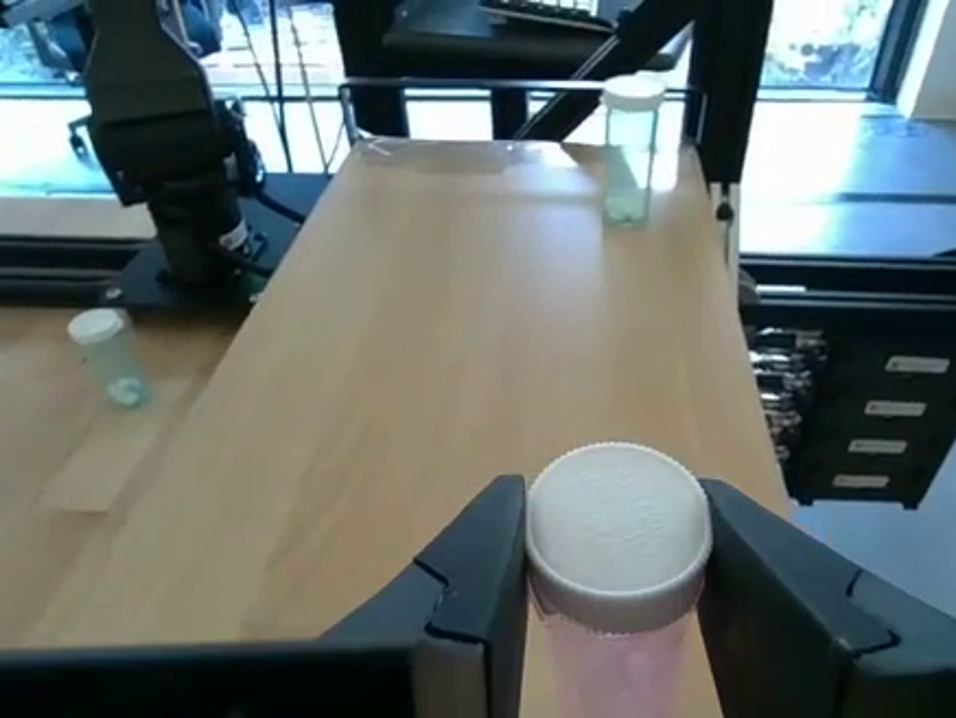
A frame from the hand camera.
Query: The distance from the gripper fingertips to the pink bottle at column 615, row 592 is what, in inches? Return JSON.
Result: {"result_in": 0.7}
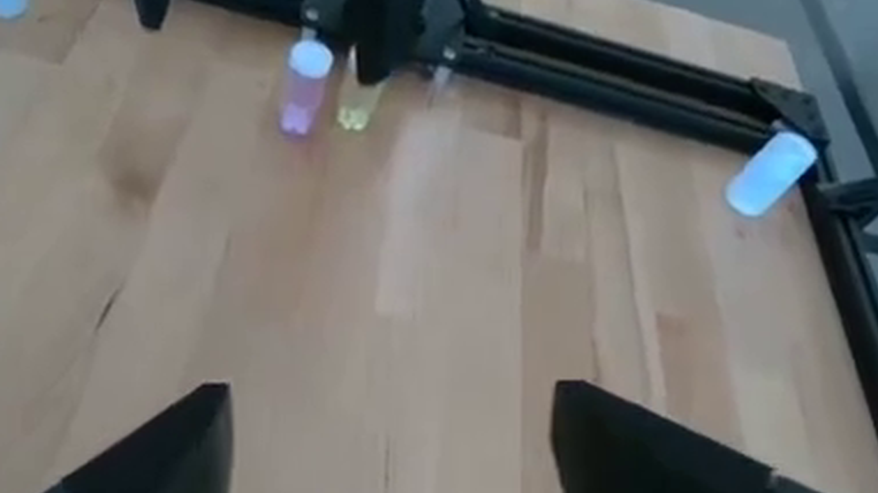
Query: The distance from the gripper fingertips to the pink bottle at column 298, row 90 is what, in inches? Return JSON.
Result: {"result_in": 15.9}
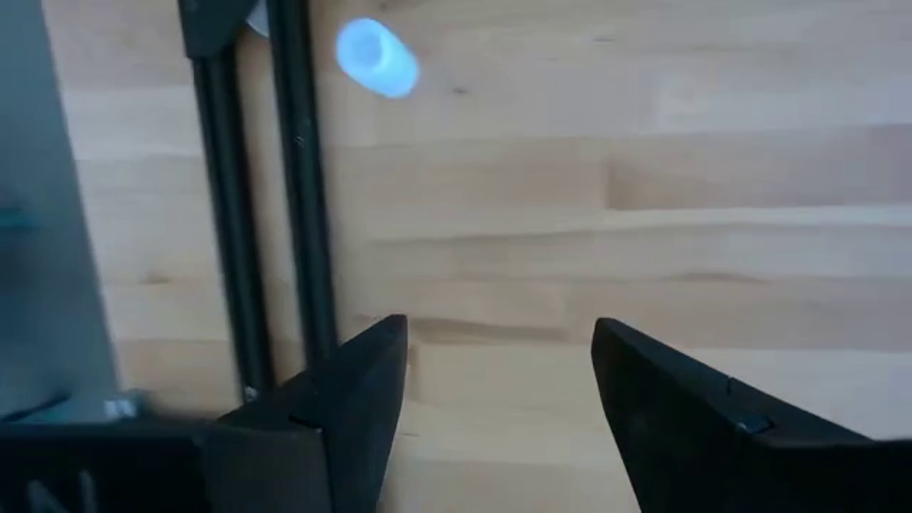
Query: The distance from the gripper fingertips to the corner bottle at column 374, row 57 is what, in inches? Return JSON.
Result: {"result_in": 7.8}
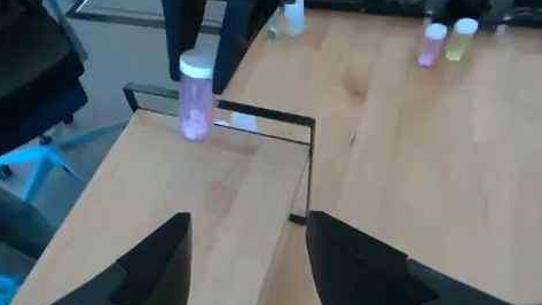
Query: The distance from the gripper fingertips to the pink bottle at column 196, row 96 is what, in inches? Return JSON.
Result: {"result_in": 6.2}
